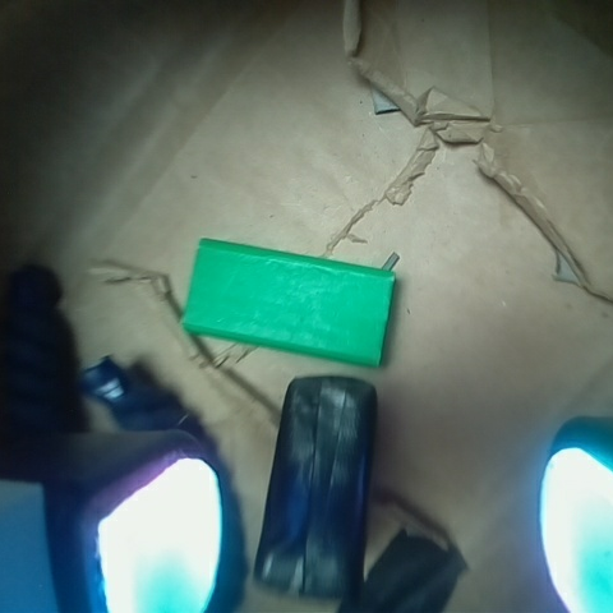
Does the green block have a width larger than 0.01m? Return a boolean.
true
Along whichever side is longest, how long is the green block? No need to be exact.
0.06m
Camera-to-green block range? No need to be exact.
0.12m
